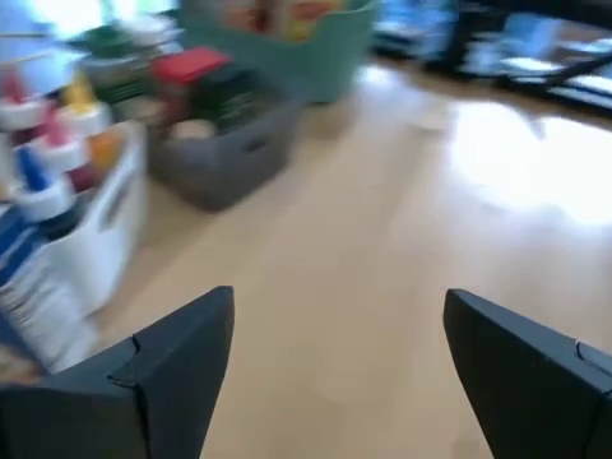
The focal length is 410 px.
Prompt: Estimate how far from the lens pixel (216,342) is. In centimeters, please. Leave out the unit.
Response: 9.1

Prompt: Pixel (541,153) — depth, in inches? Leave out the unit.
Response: 20.3

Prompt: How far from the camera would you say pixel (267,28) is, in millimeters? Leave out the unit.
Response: 562

